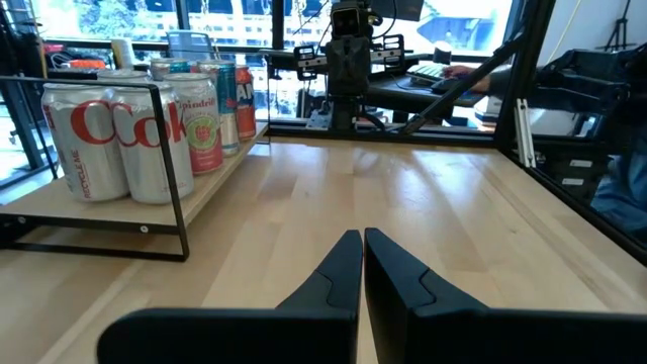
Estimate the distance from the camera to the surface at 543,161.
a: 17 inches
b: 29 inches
b
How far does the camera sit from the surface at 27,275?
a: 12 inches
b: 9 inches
a
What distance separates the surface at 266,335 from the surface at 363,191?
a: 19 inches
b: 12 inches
a
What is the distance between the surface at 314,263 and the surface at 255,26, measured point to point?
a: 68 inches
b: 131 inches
b
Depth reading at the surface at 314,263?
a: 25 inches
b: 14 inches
b
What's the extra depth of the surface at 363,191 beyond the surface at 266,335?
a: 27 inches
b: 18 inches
b
